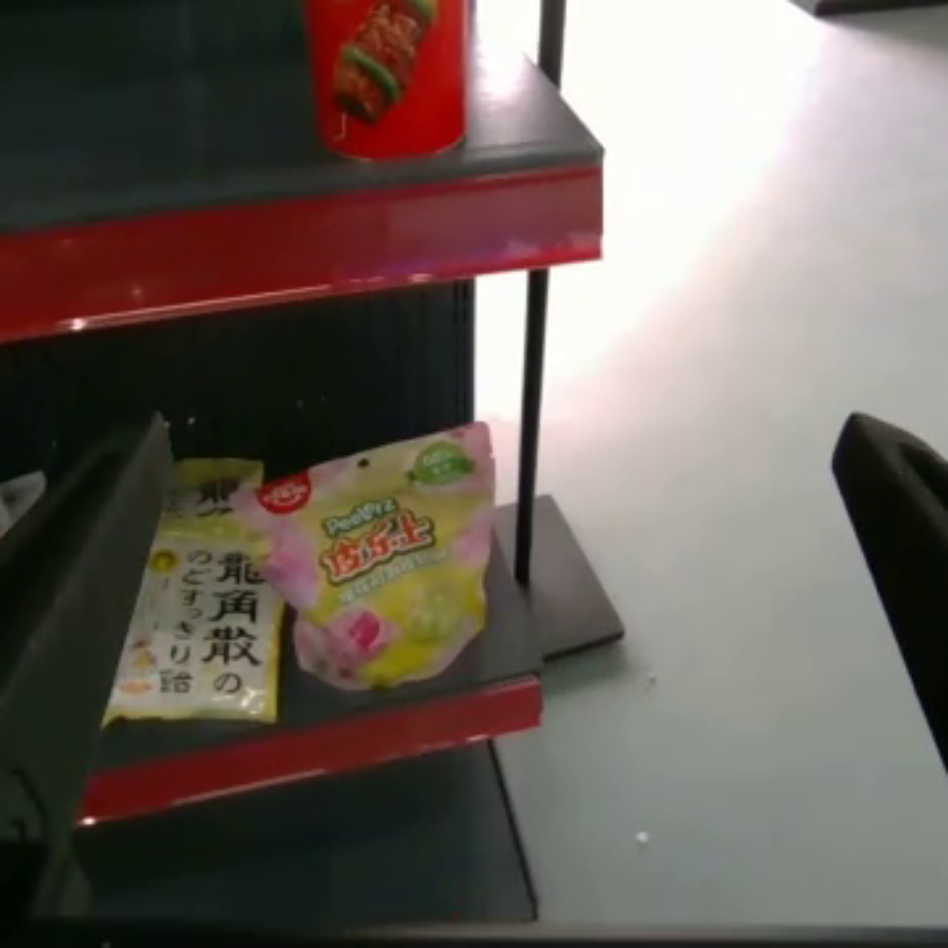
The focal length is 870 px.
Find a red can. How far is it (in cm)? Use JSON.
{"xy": [385, 43], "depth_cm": 33.1}
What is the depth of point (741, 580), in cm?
143.7
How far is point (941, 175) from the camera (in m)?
2.30
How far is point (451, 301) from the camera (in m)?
0.77
